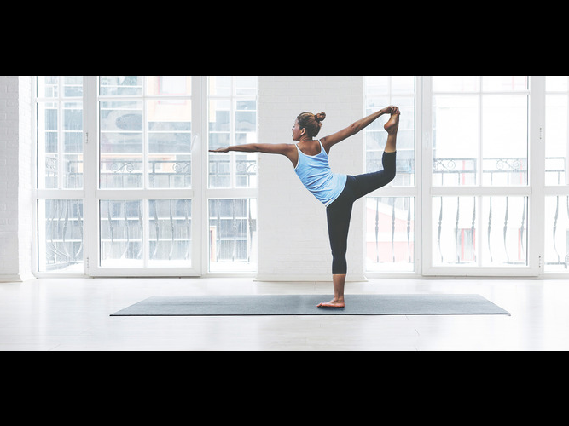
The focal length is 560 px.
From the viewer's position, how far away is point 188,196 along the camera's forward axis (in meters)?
6.21

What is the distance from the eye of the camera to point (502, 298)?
4.60 meters

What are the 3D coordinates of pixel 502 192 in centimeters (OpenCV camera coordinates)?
(234, -22, 597)

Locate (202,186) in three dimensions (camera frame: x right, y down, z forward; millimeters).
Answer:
(-893, -294, 6205)

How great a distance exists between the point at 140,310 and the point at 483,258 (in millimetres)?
3742

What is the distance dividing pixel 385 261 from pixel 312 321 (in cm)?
271

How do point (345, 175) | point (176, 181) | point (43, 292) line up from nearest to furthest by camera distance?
point (345, 175), point (43, 292), point (176, 181)

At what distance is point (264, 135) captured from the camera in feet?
19.2

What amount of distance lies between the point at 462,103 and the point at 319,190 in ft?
8.62

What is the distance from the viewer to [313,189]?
4.33 meters

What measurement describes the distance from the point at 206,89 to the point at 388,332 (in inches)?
152

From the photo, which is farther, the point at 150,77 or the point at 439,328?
the point at 150,77

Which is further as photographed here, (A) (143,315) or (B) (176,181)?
(B) (176,181)

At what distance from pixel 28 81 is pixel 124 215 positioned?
1759mm

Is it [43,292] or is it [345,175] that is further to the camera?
[43,292]

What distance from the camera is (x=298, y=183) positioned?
19.1 feet

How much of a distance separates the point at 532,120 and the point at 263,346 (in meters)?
4.42

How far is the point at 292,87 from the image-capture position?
580 centimetres

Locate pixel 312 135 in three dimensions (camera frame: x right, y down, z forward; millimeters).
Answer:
(217, -593, 4327)

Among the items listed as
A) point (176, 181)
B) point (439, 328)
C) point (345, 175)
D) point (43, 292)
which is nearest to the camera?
point (439, 328)

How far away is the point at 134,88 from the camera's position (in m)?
6.29

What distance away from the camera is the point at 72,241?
21.0ft

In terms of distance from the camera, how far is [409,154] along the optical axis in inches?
241
